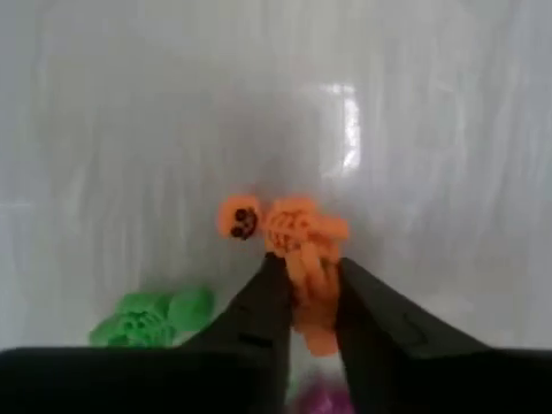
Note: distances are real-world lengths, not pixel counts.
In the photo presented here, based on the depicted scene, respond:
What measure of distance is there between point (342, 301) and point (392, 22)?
2.97 inches

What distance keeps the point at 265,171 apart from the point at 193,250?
0.098 ft

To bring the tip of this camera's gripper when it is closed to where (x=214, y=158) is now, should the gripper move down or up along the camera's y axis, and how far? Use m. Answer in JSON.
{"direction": "up", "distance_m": 0.033}

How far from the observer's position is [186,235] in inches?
4.15

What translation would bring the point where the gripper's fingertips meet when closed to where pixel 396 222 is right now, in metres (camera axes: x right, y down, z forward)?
(0.024, -0.015, 0.001)

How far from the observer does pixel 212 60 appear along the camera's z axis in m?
0.10

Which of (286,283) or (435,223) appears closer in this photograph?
(286,283)

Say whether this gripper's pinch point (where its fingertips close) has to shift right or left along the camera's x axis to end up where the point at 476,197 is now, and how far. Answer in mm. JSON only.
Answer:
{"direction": "right", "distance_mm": 48}

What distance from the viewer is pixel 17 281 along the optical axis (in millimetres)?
103

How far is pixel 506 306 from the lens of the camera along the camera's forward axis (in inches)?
4.57

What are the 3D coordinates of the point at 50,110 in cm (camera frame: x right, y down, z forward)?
(-5.9, -2.5, 9.8)

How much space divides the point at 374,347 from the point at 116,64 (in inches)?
3.59

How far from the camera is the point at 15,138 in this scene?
98mm

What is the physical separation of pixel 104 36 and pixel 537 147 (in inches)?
4.95

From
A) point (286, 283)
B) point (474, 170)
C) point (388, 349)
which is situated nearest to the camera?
point (388, 349)

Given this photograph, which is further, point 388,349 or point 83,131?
point 83,131

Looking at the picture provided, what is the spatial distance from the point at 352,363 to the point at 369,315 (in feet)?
0.06

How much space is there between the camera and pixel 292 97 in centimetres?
10.2

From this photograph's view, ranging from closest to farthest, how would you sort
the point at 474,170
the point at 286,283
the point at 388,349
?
1. the point at 388,349
2. the point at 286,283
3. the point at 474,170

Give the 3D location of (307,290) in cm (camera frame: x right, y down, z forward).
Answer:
(0.8, 2.0, 8.9)

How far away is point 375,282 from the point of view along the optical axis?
0.09 m

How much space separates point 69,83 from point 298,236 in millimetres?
71

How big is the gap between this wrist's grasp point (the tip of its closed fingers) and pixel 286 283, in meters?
0.02

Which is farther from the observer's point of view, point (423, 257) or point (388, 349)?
point (423, 257)

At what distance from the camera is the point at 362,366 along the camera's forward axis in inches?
2.94

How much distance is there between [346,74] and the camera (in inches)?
4.04

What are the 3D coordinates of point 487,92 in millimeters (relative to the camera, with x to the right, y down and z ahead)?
(61, -33, 106)
